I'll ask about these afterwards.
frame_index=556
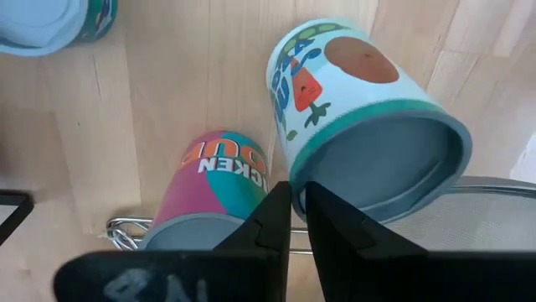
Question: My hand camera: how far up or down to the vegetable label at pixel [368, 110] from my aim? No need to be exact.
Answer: Up 37 mm.

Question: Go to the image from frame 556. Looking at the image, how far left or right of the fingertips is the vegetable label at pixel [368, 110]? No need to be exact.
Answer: Right 22 mm.

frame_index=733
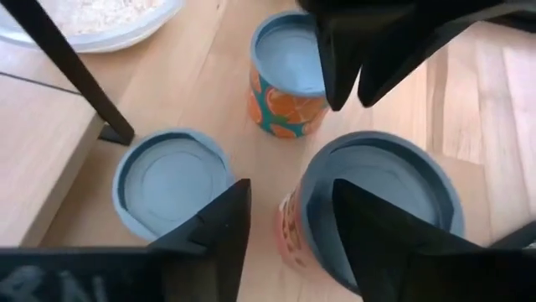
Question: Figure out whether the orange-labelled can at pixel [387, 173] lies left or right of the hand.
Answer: Right.

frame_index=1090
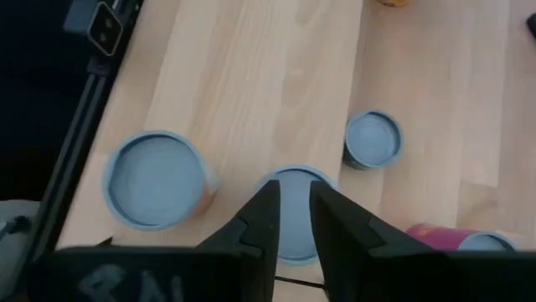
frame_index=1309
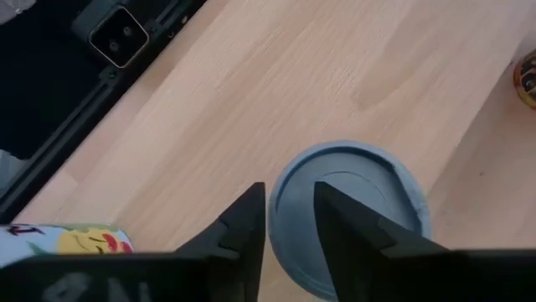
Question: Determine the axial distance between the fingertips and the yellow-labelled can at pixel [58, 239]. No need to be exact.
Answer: 13 mm.

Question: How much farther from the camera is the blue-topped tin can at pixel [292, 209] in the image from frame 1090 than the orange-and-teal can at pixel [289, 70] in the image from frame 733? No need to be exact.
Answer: 25 mm.

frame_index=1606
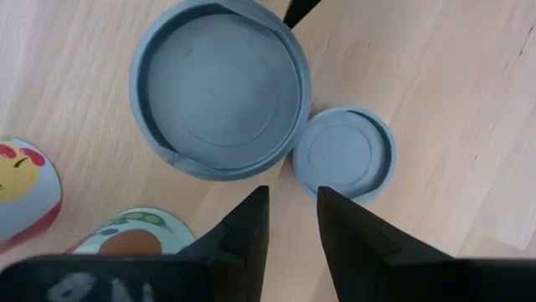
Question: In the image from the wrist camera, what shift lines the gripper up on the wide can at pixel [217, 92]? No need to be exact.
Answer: Left 30 mm / up 40 mm.

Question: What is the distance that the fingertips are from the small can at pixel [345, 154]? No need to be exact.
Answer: 81 mm.

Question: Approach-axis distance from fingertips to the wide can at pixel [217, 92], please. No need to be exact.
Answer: 10 mm.

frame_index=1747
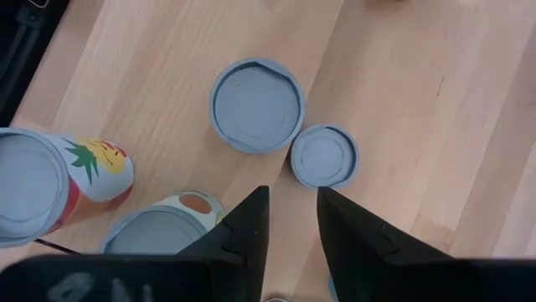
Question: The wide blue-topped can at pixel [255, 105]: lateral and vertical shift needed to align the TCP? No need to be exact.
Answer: Left 19 mm / up 19 mm.

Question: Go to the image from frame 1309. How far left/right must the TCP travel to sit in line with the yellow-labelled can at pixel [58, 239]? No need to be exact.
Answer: Left 114 mm.

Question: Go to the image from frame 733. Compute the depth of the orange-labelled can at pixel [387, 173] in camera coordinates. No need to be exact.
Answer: 118 mm.

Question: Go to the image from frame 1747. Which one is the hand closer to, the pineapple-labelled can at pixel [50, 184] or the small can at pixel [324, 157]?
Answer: The pineapple-labelled can.

